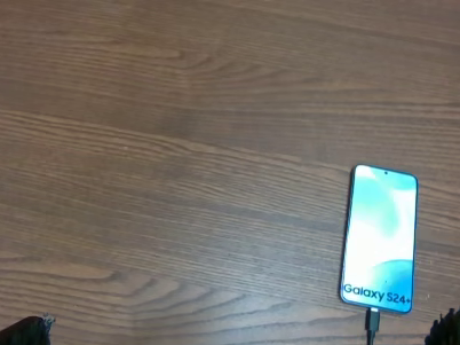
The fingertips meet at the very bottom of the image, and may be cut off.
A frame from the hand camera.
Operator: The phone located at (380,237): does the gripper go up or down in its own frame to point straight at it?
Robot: down
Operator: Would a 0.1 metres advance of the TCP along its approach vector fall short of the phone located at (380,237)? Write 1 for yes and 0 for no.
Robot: 1
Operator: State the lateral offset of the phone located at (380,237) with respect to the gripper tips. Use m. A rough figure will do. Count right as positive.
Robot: 0.16
